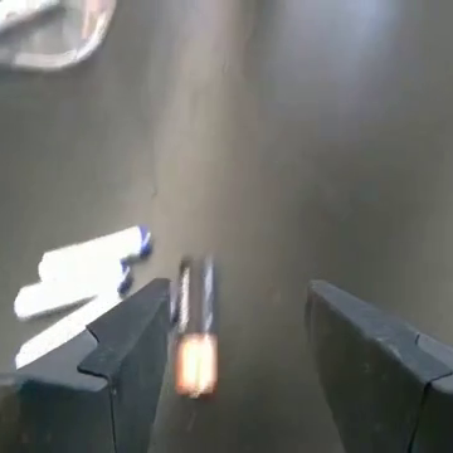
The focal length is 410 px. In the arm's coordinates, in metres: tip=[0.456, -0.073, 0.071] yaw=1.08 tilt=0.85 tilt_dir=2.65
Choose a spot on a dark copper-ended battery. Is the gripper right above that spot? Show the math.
Dark copper-ended battery: pixel (196, 330)
Going straight down, the gripper lands at: (229, 344)
Offset right in the image ≈ -0.012 m
Offset up in the image ≈ 0.005 m
Image right, in the arm's axes = (cos(yaw), sin(yaw)) = (cos(1.08), sin(1.08)) = (0.471, 0.882)
Image up, in the arm's axes = (-sin(yaw), cos(yaw)) = (-0.882, 0.471)
Move = offset right × image right + offset up × image up = -0.012 × (0.471, 0.882) + 0.005 × (-0.882, 0.471) = (-0.010, -0.008) m
Target = tip + move = (0.456, -0.073) + (-0.010, -0.008) = (0.446, -0.081) m
Length of the move = √((-0.010)² + (-0.008)²) = 0.013 m
Lined up (within 0.02 m)? 0.013 < 0.02, so yes
